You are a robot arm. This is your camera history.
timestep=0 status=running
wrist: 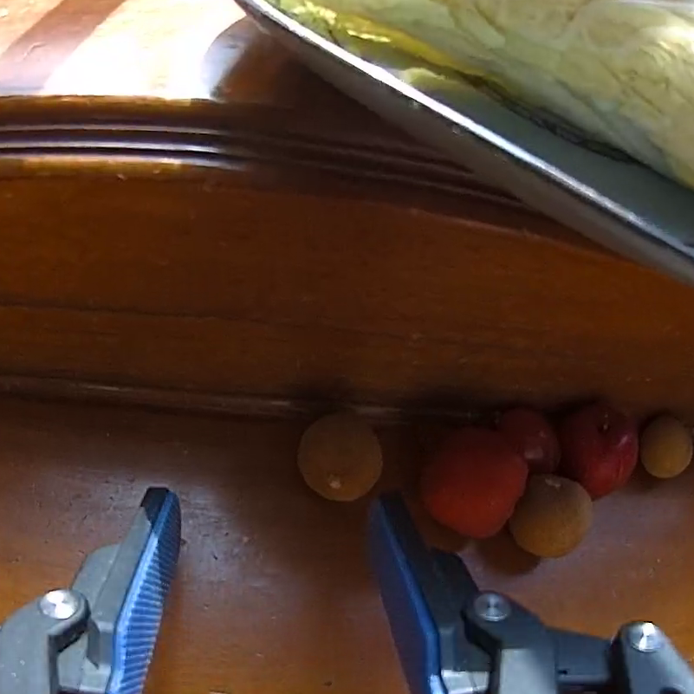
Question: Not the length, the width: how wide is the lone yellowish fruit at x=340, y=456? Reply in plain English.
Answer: From the image, the width of the lone yellowish fruit at x=340, y=456 is estimated at 0.9in.

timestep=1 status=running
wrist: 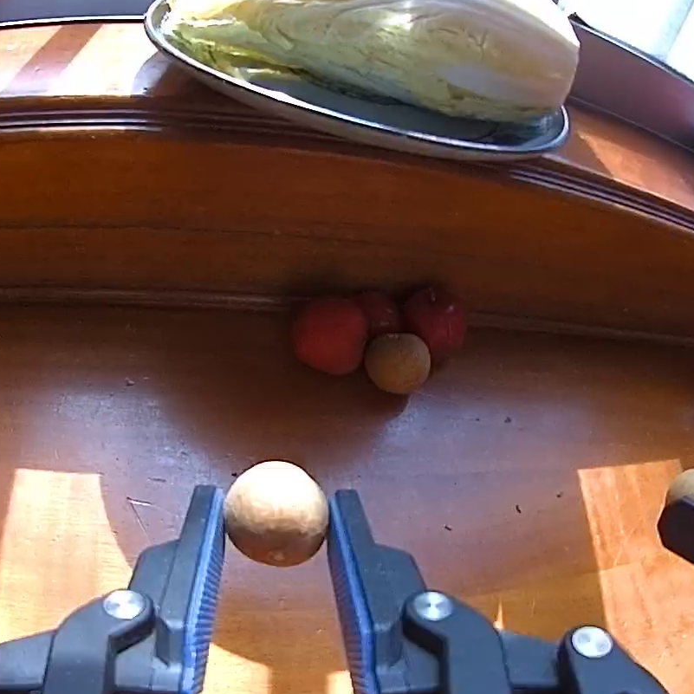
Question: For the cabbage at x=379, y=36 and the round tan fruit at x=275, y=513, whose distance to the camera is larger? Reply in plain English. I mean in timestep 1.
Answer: Comparing the cabbage at x=379, y=36 with the round tan fruit at x=275, y=513, the object at greater depth is the cabbage.

